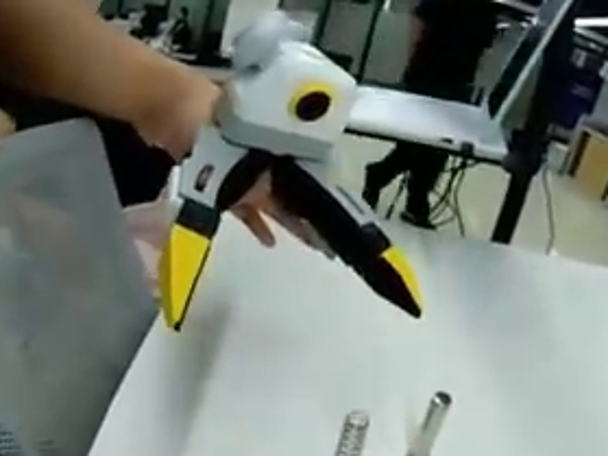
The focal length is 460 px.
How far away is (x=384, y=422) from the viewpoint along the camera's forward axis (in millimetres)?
292

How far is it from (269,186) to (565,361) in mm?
317

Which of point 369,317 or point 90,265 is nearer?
point 90,265

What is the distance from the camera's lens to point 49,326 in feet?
0.866

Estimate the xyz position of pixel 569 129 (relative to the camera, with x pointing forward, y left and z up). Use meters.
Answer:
(5.259, -3.380, 1.418)

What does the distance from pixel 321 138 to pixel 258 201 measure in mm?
72

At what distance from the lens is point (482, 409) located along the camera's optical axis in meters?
0.310

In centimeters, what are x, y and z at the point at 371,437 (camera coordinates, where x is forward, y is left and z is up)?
(27.9, -4.1, -13.7)

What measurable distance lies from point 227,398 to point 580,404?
0.290 metres

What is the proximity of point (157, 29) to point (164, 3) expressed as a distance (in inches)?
14.40

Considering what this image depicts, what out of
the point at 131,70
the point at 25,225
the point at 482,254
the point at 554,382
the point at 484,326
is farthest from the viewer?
the point at 482,254

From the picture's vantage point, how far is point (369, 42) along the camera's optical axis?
551.1cm

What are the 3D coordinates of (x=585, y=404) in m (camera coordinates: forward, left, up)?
(0.319, -0.237, -0.148)

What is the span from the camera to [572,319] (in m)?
0.454

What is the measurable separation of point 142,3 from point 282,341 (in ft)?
20.328

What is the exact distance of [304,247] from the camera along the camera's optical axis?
0.528m

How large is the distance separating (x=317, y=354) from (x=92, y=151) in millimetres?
240

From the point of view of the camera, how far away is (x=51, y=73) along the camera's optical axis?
0.287 m

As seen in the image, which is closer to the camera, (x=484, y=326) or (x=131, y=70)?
(x=131, y=70)

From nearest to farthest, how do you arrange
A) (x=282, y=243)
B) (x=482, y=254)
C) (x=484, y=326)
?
1. (x=484, y=326)
2. (x=282, y=243)
3. (x=482, y=254)

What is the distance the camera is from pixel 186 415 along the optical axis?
10.97 inches

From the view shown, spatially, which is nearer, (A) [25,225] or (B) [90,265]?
(A) [25,225]

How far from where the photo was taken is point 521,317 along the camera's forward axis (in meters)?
0.447
